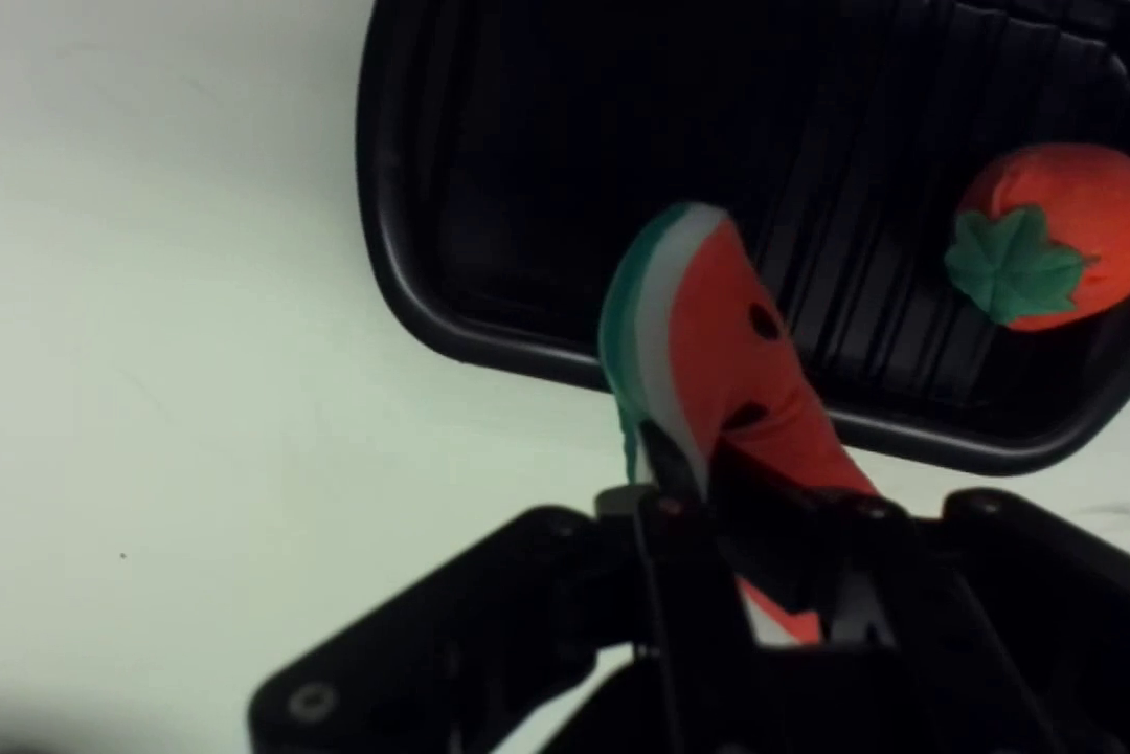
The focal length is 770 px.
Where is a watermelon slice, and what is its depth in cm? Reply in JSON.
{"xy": [727, 325], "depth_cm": 16.7}
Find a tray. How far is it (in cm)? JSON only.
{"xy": [492, 351], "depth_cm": 23.5}
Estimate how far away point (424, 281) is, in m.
0.231
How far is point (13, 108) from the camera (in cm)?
23.9
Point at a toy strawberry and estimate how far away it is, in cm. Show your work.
Position in the image: (1099, 236)
Endpoints: (985, 170), (1128, 297)
Size in the image = √((1128 − 985)² + (297 − 170)²) = 191 px
Physical size ≈ 5.2 cm
Depth = focal length × physical size ÷ size in the image = 770 × 5.2 ÷ 191 = 21.0 cm
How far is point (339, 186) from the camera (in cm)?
24.9
